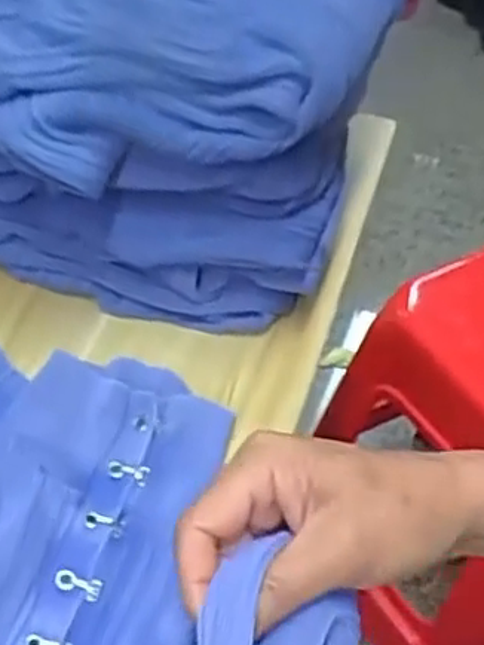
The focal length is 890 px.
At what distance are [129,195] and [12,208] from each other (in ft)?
0.31

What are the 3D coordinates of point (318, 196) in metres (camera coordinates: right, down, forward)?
(0.045, -0.075, 0.555)

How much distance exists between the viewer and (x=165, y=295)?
58.4 centimetres

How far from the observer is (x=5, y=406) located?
1.728 ft

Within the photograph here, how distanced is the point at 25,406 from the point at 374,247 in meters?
1.32

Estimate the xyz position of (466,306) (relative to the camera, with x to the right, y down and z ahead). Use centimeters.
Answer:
(23.7, -1.5, 98.2)

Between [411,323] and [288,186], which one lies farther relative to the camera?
[411,323]

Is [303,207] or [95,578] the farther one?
[303,207]

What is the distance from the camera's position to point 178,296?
58.1cm

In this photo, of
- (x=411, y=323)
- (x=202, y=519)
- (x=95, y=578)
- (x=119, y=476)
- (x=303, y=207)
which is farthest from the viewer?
(x=411, y=323)

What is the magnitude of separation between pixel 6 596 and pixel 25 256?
24.9 cm

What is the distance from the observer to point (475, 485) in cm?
37.9

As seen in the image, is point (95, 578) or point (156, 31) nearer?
point (95, 578)

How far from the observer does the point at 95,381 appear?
1.768 feet

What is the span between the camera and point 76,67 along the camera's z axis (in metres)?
0.51

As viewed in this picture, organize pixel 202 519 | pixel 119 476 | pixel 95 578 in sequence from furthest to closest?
pixel 119 476
pixel 95 578
pixel 202 519

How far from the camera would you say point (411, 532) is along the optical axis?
361 mm

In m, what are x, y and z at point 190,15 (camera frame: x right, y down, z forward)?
(-0.030, -0.174, 0.524)

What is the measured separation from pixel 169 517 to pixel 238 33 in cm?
27.0

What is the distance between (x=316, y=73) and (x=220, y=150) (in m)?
0.07

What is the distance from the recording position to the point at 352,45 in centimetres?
51.6

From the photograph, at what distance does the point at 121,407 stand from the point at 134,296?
0.09m

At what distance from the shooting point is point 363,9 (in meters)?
0.53
